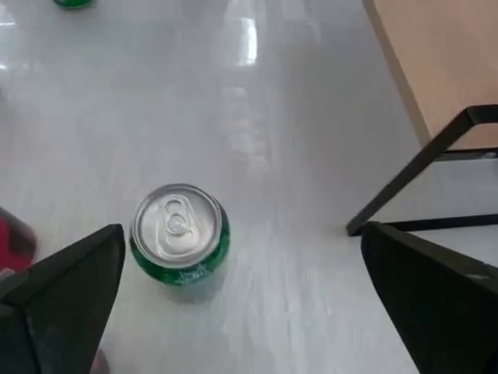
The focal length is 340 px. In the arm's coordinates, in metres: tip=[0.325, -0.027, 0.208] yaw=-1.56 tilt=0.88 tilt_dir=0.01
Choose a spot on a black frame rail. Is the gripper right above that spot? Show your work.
Black frame rail: at (496, 113)
Spot straight below the gripper: (224, 328)
Offset right in the image: about 0.137 m
Offset up in the image: about 0.082 m
Image right, in the arm's axes = (cos(yaw), sin(yaw)) = (cos(-1.56), sin(-1.56)) = (0.011, -1.000)
Image up, in the arm's axes = (-sin(yaw), cos(yaw)) = (1.000, 0.011)
Move = offset right * image right + offset up * image up = 0.137 * (0.011, -1.000) + 0.082 * (1.000, 0.011) = (0.084, -0.136) m
Target = tip + move = (0.325, -0.027) + (0.084, -0.136) = (0.409, -0.163) m
Distance to move = sqrt(0.084^2 + (-0.136)^2) = 0.160 m
Lined up (within 0.02 m)? 0.160 >= 0.02, so no
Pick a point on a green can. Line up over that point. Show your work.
Green can: at (180, 226)
Spot straight below the gripper: (224, 328)
Offset right in the image: about -0.031 m
Offset up in the image: about 0.042 m
Image right, in the arm's axes = (cos(yaw), sin(yaw)) = (cos(-1.56), sin(-1.56)) = (0.011, -1.000)
Image up, in the arm's axes = (-sin(yaw), cos(yaw)) = (1.000, 0.011)
Move = offset right * image right + offset up * image up = -0.031 * (0.011, -1.000) + 0.042 * (1.000, 0.011) = (0.042, 0.031) m
Target = tip + move = (0.325, -0.027) + (0.042, 0.031) = (0.367, 0.004) m
Distance to move = sqrt(0.042^2 + 0.031^2) = 0.052 m
Lined up already (within 0.02 m)? 0.052 >= 0.02, so no
